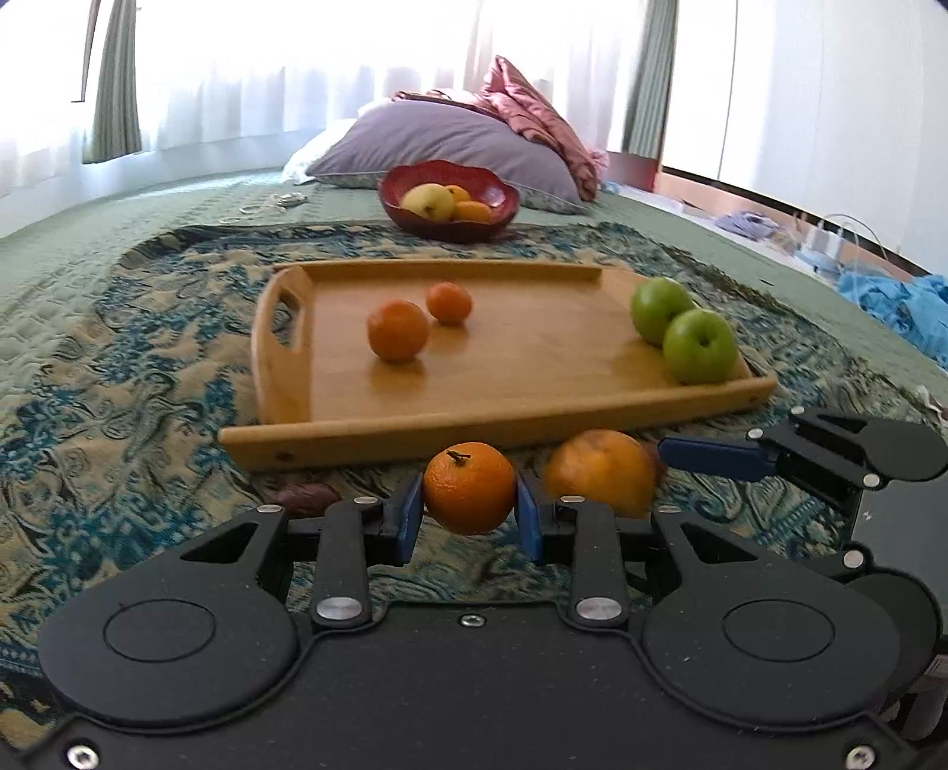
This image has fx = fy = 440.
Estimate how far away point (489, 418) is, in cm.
21.8
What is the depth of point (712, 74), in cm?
120.6
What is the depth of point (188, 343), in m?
0.284
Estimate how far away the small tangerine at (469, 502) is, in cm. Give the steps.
True span ≈ 3.1 cm
Edges: (469, 442), (469, 535)
Span in pixels = 535 - 442 = 93 px
Distance from the camera = focal length * true span / span in pixels = 440 * 3.1 / 93 = 14.7 cm
